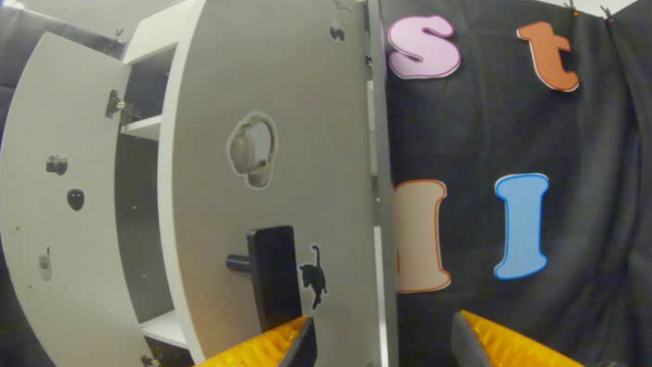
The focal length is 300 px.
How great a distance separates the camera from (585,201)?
0.617 metres

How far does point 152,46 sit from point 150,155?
277 millimetres

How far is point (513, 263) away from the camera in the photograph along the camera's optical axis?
682mm

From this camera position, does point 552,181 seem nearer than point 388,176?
No

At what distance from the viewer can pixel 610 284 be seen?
563 millimetres

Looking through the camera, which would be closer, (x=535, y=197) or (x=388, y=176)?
(x=388, y=176)

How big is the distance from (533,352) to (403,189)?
69.0 cm

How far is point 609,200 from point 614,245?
0.173 m

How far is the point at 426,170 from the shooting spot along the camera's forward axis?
740mm

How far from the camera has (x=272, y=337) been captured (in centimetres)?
12.1

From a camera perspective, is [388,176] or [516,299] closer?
[388,176]

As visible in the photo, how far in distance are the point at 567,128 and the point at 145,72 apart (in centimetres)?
113.3

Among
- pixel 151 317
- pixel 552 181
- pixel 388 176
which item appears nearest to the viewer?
pixel 388 176

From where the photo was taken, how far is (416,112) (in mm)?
744

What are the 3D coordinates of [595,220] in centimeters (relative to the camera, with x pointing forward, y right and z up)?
(59.8, 78.4, -11.8)

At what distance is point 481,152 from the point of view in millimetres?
707

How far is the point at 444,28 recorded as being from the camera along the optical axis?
28.75 inches

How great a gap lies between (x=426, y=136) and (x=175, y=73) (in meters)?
0.702

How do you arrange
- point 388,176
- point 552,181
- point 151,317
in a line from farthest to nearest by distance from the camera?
point 552,181 > point 151,317 > point 388,176

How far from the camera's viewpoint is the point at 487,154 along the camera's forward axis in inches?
27.70

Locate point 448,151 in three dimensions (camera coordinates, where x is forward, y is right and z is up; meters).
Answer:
(0.727, 0.319, 0.100)

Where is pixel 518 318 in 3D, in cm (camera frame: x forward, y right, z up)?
(66.4, 56.2, -46.6)

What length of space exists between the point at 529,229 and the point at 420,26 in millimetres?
756
